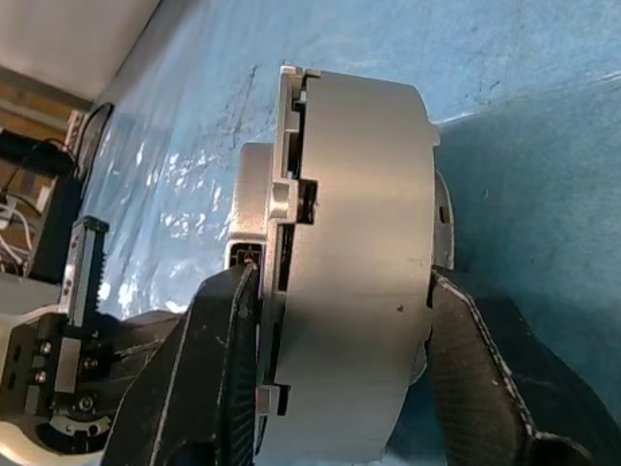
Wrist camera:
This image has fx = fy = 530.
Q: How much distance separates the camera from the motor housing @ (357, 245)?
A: About 9.2 centimeters from the camera.
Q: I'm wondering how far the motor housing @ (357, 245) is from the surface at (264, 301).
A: The distance is about 1.9 centimeters.
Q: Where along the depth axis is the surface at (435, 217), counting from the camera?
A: About 10.7 centimeters.
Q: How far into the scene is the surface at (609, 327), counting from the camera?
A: Roughly 10.1 centimeters from the viewpoint.
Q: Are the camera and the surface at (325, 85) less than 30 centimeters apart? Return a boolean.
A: True
